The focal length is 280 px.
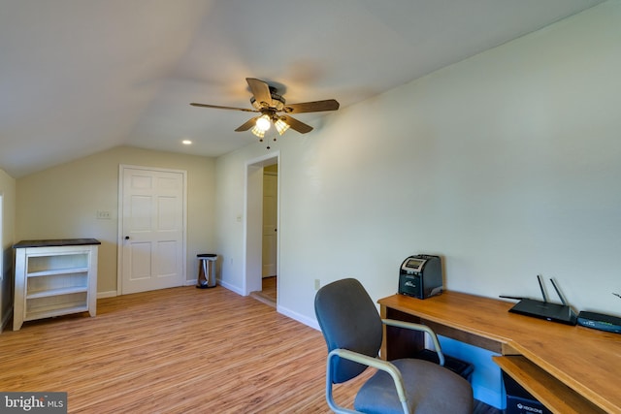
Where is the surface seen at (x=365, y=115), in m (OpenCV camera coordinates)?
(0.52, -0.87, 2.64)

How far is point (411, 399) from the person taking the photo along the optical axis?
3.92ft

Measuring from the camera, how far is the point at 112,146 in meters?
4.20

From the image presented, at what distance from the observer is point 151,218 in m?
4.70

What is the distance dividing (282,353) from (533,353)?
6.73 feet

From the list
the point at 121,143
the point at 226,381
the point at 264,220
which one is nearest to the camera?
the point at 226,381

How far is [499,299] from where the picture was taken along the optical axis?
1.79 m

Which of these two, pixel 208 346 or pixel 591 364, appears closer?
pixel 591 364

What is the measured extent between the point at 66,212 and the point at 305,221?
356cm

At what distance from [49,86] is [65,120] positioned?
2.67ft

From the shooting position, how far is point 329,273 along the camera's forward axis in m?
3.01

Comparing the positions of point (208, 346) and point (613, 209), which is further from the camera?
point (208, 346)

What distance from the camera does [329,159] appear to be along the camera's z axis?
9.85 feet

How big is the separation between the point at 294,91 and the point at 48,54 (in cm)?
159

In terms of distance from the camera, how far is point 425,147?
7.20 ft

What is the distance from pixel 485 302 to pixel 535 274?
1.07 ft

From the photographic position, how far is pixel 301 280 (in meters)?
3.38

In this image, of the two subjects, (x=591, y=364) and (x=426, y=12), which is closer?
(x=591, y=364)

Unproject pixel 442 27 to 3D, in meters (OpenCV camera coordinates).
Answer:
(0.78, -1.06, 1.63)

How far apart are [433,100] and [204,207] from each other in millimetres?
4414

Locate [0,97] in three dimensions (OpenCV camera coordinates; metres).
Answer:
(-1.68, -0.59, 1.50)

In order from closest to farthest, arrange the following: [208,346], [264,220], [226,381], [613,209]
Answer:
[613,209] → [226,381] → [208,346] → [264,220]

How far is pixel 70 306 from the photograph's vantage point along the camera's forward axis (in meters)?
3.46
